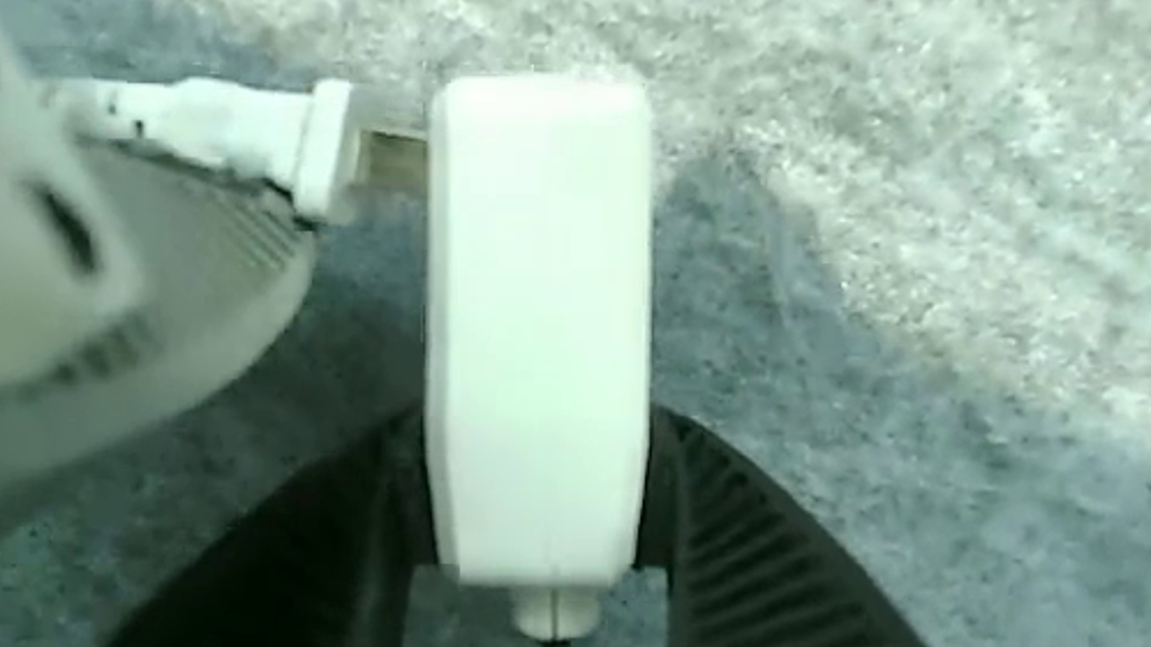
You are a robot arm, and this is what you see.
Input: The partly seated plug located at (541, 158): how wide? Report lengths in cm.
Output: 2.2 centimeters.
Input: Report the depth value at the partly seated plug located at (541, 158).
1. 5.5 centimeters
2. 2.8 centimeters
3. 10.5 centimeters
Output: 3.
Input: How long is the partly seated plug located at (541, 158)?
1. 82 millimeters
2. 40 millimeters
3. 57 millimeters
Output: 3.
